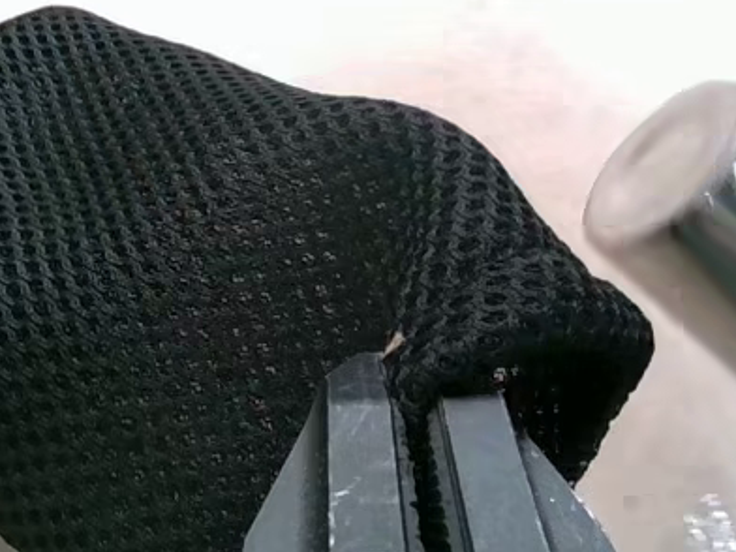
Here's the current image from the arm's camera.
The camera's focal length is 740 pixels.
nearer to lens (the surface at (564, 323) / the fabric at pixel (138, 280)): the surface at (564, 323)
the surface at (2, 111) distance from lens: 13 centimetres
the surface at (258, 91) distance to camera: 13 centimetres
lens-to-surface at (380, 526) distance: 6 centimetres
the surface at (34, 228) / the fabric at pixel (138, 280) distance: 2 centimetres
the surface at (34, 228) distance to camera: 11 centimetres
